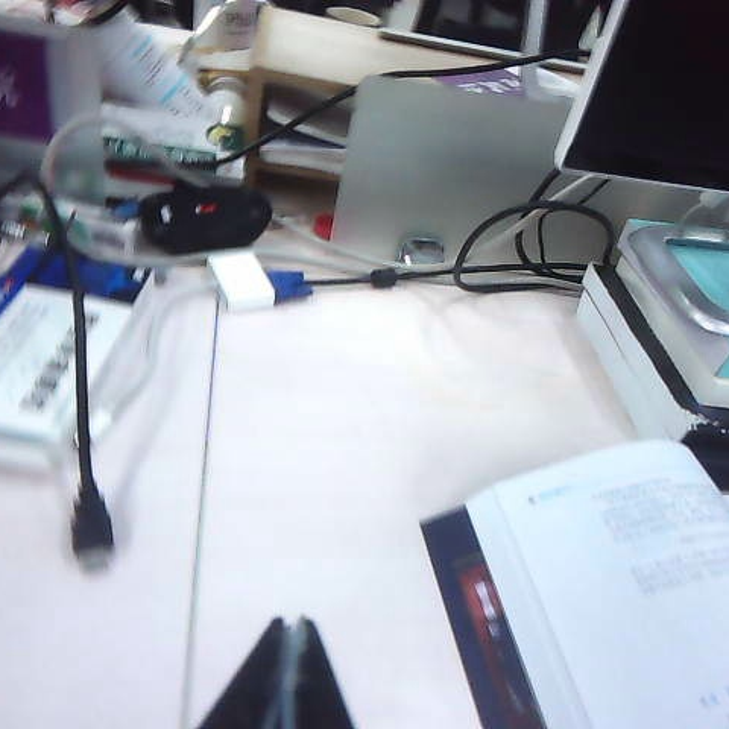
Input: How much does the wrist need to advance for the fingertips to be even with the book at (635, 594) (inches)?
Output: About 7.4 inches.
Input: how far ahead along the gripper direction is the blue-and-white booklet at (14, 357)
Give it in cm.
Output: 32.5 centimeters from the fingertips.
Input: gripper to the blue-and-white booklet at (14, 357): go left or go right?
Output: Left!
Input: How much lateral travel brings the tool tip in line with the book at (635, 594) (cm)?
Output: It's 14.8 centimeters to the right.
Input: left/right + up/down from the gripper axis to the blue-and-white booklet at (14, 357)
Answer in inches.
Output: Shift 8.5 inches to the left and 5.2 inches down.
